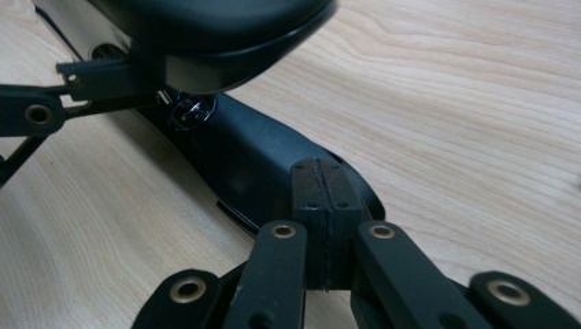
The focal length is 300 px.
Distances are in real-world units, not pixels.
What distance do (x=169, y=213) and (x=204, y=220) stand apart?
2.0cm

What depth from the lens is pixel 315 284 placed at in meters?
0.07

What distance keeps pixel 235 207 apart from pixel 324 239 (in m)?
0.07

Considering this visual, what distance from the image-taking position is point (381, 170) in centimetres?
13.7

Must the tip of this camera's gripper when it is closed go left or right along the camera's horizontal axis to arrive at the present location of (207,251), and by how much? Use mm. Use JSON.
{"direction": "left", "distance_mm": 45}

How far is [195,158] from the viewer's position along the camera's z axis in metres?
0.15

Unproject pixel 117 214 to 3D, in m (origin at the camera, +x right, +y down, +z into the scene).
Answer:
(-0.088, 0.026, 0.151)

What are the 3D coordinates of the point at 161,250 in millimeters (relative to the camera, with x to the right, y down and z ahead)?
(-59, 39, 136)

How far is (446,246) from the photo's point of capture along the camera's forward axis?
114mm

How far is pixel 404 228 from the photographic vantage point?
12.1cm

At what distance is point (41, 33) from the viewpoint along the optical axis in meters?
0.28

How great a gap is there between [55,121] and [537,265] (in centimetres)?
15.8

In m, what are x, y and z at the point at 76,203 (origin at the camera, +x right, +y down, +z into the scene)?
(-0.116, 0.021, 0.160)

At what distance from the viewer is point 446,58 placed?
0.550ft

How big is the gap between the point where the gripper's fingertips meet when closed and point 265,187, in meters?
0.02

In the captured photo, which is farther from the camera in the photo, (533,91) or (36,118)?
(533,91)

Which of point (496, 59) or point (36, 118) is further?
point (496, 59)

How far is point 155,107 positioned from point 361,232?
0.14 m

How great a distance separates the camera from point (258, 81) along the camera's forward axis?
18.6 cm

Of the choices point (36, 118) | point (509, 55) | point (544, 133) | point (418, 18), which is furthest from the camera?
point (418, 18)

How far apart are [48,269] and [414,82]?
0.21m

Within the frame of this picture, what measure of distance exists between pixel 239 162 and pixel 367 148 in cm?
6.2

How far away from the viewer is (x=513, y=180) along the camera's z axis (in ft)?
0.40

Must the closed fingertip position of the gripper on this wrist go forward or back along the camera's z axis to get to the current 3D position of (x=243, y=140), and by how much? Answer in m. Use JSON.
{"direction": "forward", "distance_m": 0.029}

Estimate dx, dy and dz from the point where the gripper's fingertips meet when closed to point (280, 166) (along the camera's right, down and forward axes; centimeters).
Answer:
(-1.3, -0.6, 0.9)

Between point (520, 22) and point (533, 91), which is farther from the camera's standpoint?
point (520, 22)

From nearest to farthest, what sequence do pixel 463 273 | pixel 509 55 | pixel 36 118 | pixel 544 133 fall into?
pixel 36 118
pixel 463 273
pixel 544 133
pixel 509 55
